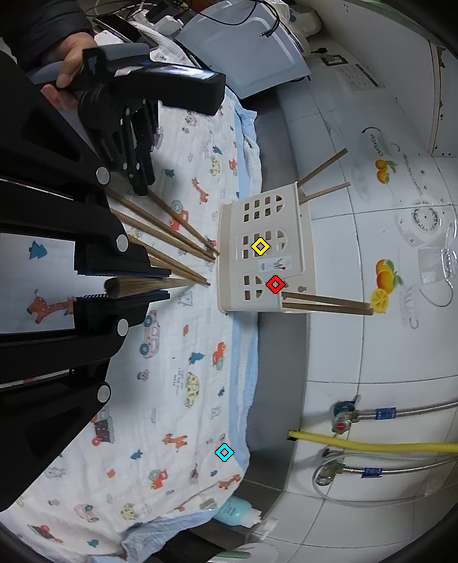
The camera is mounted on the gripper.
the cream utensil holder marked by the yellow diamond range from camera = 31.0 cm
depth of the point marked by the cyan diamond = 32.5 cm
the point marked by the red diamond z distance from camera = 29.1 cm
